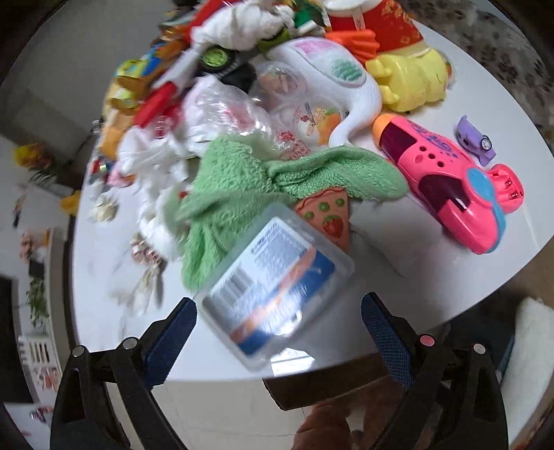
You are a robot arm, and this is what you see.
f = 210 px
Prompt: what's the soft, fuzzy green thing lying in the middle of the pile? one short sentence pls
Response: It looks like a green towel or cloth.

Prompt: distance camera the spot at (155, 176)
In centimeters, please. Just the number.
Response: 14.7

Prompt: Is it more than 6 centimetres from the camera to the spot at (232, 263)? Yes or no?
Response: yes

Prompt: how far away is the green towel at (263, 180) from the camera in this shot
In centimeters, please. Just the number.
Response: 11.9

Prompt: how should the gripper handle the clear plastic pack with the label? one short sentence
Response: Grip it gently by its opposite sides so the thin plastic doesn't get crushed.

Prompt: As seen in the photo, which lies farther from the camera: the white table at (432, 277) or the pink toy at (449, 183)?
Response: white table

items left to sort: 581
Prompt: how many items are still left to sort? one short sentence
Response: There are 581 items left to sort.

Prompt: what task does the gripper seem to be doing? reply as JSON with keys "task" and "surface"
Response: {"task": "picking up or placing a clear plastic pack", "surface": "white table"}

